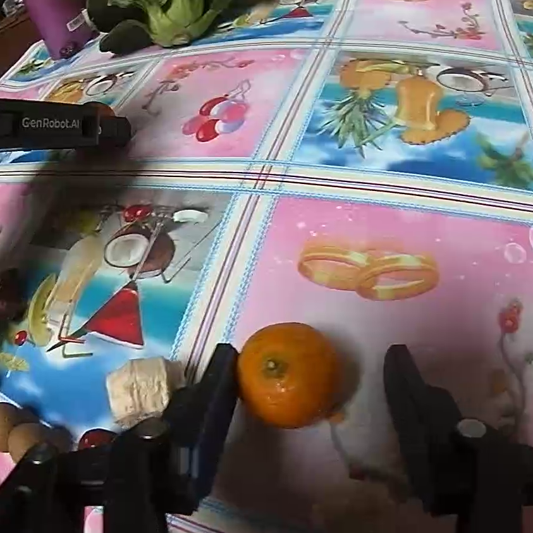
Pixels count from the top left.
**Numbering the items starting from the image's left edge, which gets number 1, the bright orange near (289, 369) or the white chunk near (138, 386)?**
the white chunk

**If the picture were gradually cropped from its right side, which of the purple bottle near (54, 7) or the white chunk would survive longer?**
the purple bottle

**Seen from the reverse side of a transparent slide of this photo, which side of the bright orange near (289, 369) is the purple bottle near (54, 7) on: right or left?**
right

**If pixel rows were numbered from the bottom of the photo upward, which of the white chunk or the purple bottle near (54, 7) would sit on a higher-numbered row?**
the purple bottle

